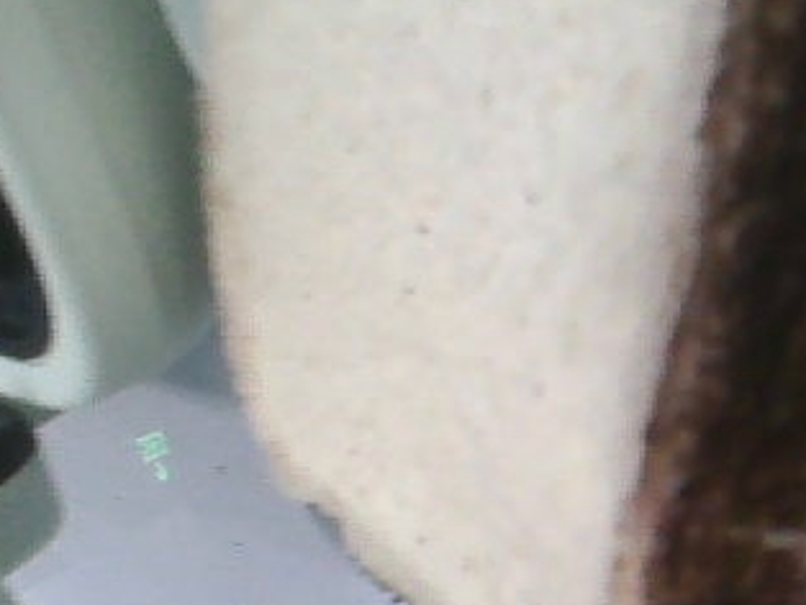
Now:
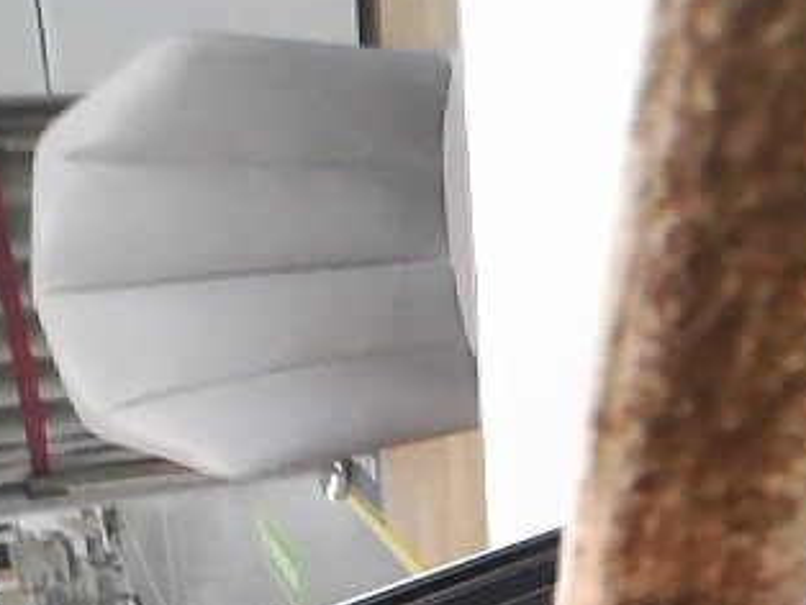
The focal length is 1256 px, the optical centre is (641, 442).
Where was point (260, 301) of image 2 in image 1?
out of view
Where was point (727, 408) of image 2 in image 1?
moved
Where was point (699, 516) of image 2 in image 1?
moved
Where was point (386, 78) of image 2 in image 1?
out of view
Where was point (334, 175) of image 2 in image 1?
out of view
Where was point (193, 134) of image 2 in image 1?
out of view
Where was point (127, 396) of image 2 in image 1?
out of view
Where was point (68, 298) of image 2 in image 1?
out of view
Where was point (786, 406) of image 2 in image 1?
moved
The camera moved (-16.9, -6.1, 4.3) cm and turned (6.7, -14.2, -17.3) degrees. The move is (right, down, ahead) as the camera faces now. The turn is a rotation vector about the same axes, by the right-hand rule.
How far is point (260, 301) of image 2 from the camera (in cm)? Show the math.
In image 1: out of view, so can't triangulate
Depth ~ 144.9 cm
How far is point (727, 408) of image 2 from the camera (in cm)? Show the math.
In image 1: it moved, so can't triangulate
Depth ~ 7.7 cm
